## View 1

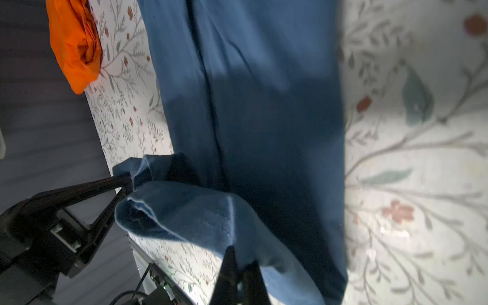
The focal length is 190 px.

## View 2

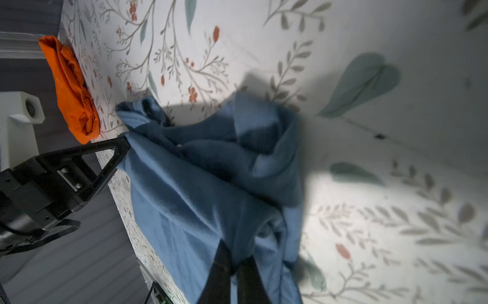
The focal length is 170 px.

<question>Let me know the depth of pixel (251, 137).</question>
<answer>~111 millimetres</answer>
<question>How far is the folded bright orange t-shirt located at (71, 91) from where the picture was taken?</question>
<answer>~360 millimetres</answer>
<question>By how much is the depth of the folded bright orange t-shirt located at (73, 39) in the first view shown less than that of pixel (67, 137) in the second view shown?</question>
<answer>206 millimetres</answer>
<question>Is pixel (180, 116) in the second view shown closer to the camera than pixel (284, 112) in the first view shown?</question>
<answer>Nope</answer>
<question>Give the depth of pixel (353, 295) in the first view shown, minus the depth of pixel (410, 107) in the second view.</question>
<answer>93 millimetres</answer>
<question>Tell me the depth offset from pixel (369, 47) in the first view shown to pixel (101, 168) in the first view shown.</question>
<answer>~499 millimetres</answer>
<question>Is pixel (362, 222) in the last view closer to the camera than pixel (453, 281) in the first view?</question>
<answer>Yep</answer>
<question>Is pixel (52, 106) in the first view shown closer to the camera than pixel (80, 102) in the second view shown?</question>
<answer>Nope</answer>
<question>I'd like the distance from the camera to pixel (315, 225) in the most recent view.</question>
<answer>~108 millimetres</answer>
